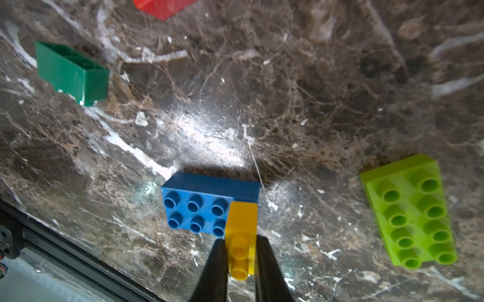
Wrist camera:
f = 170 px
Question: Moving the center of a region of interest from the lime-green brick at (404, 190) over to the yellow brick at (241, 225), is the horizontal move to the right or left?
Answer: Left

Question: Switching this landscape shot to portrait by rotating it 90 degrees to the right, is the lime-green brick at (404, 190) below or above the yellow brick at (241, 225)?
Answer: Below

